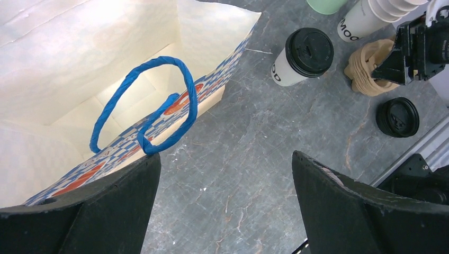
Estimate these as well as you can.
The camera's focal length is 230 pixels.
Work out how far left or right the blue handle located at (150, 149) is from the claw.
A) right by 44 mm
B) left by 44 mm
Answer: B) left by 44 mm
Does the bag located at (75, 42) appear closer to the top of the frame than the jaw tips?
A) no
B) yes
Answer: B) yes
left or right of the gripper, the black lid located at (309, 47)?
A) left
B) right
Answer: B) right
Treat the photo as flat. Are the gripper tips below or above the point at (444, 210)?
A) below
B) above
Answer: B) above
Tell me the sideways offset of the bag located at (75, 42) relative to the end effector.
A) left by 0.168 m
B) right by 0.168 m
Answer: A) left by 0.168 m
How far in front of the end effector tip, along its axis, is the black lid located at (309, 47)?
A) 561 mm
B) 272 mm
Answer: B) 272 mm
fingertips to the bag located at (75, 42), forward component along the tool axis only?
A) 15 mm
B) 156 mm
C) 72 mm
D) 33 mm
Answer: B) 156 mm
